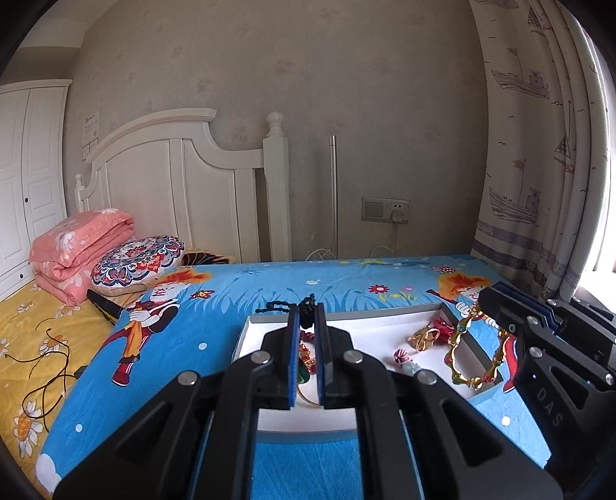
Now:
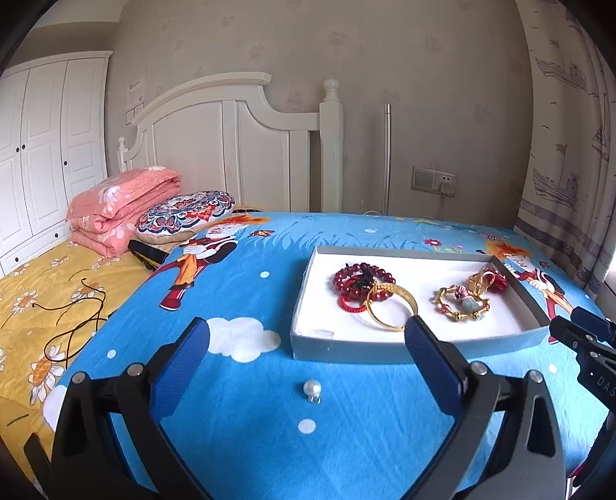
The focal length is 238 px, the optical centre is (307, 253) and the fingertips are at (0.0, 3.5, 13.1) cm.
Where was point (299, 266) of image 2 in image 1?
[235, 336]
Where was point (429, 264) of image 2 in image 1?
[369, 323]
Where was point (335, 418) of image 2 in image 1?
[268, 492]
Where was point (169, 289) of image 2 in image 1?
[119, 362]
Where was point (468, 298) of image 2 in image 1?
[409, 362]
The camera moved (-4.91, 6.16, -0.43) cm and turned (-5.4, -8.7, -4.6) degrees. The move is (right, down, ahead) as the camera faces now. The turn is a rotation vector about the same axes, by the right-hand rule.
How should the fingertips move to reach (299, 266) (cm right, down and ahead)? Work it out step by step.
Same point in image 1: (235, 336)
Lens distortion: too large to triangulate
Depth by eye ~ 34.5 cm
Right of the camera = (x - centre x) * depth / focal length = (299 - 307) * 34.5 / 238 = -1.2 cm
Down from the camera = (y - centre y) * depth / focal length = (266 - 253) * 34.5 / 238 = 1.9 cm
Offset = (right, down, depth) - fingertips = (-1.2, 1.9, 34.5) - (0.0, 3.5, 13.1) = (-1.2, -1.6, 21.4) cm
Between the fingers? no
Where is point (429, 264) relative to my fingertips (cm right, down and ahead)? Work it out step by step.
Same point in image 1: (369, 323)
Lens distortion: too large to triangulate
Depth by eye ~ 31.4 cm
Right of the camera ~ 17.9 cm
Down from the camera ~ 1.6 cm
Offset = (right, down, depth) - fingertips = (17.9, 1.6, 31.4) - (0.0, 3.5, 13.1) = (17.9, -1.9, 18.3) cm
Between the fingers? no
